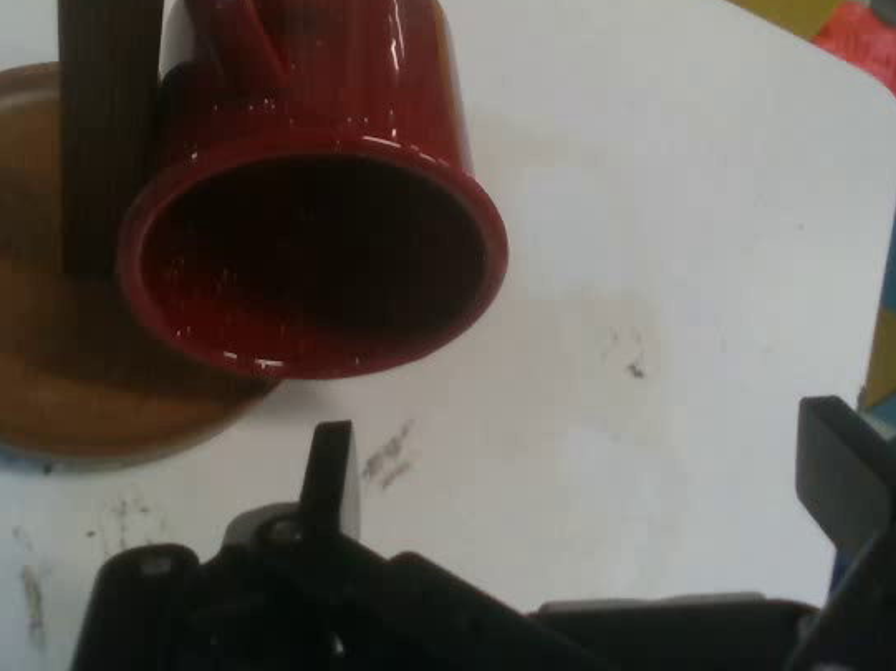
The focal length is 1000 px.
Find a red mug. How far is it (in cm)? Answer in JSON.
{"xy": [313, 232], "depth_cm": 30.9}
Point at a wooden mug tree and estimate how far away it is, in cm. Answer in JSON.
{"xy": [0, 191], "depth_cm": 32.4}
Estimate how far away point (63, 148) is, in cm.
26.2
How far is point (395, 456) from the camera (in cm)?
32.7
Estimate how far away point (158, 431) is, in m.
0.30
